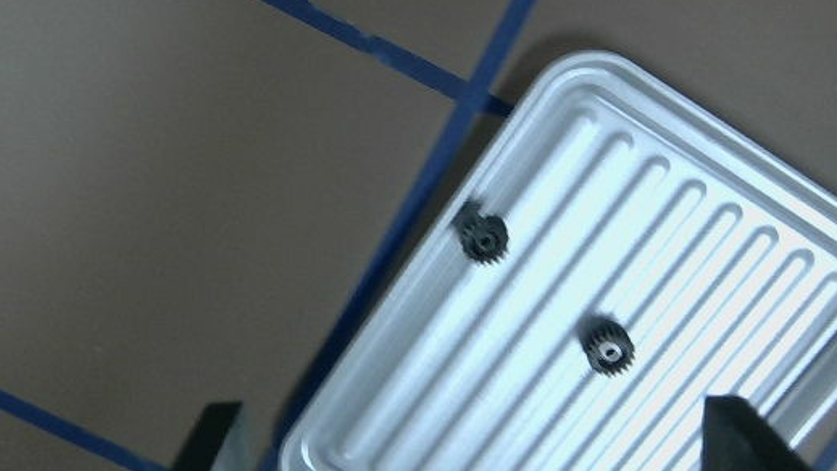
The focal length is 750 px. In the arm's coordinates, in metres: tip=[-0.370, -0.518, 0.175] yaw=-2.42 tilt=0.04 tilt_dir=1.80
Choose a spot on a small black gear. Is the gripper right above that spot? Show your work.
Small black gear: pixel (481, 234)
Spot straight below the gripper: (449, 219)
Gap right in the image ≈ 0.014 m
Gap up in the image ≈ -0.007 m
Image right, in the arm's axes = (cos(yaw), sin(yaw)) = (cos(-2.42), sin(-2.42)) = (-0.751, -0.661)
Image up, in the arm's axes = (-sin(yaw), cos(yaw)) = (0.661, -0.751)
Move = gap right × image right + gap up × image up = 0.014 × (-0.751, -0.661) + (-0.007) × (0.661, -0.751) = (-0.015, -0.004) m
New position = tip + move = (-0.370, -0.518) + (-0.015, -0.004) = (-0.385, -0.522) m
Length of the move = √((-0.015)² + (-0.004)²) = 0.016 m
Lined up (within 0.02 m)? 0.016 < 0.02, so yes
